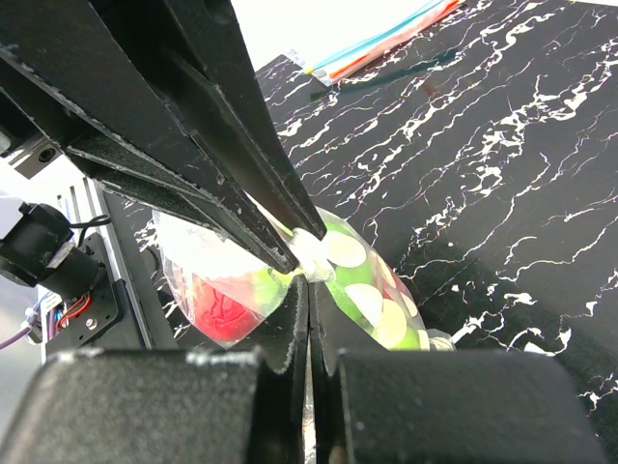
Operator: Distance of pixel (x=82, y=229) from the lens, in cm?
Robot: Estimated at 58.7 cm.
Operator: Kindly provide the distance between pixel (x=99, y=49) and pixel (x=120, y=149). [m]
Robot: Close to 0.036 m.
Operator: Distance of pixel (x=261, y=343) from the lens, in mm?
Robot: Looks like 82 mm.
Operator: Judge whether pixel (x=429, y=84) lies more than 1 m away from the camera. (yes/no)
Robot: no
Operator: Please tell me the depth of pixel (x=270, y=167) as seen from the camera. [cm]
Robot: Its depth is about 11.4 cm.
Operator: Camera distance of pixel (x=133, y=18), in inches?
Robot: About 3.9 in.
